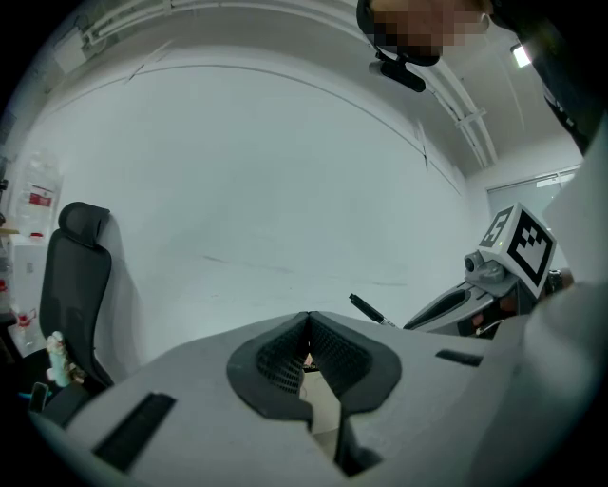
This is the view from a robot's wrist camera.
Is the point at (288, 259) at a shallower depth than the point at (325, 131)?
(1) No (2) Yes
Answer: (2) Yes
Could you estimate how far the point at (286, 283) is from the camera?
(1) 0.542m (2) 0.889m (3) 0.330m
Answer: (1) 0.542m
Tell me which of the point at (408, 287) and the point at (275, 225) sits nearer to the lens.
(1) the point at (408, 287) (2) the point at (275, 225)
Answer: (2) the point at (275, 225)
